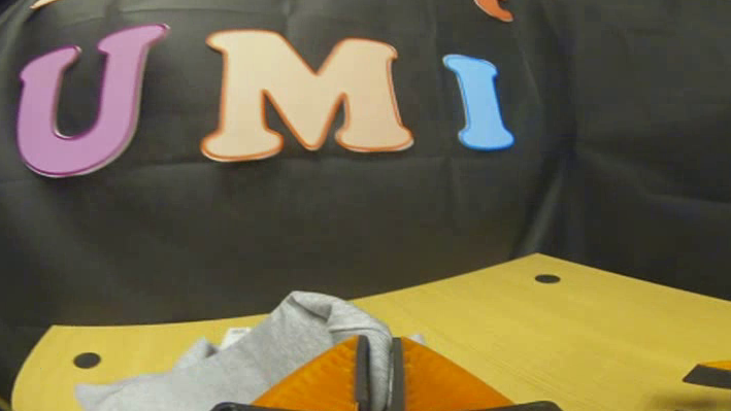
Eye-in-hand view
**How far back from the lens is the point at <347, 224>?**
Depth: 57 centimetres.

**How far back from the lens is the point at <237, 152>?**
Depth: 47 centimetres.

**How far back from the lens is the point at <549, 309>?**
Depth: 48 centimetres.

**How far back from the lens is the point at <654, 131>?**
Depth: 61 centimetres.

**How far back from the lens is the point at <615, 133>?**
Depth: 66 centimetres.

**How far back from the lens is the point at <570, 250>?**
Depth: 78 centimetres.

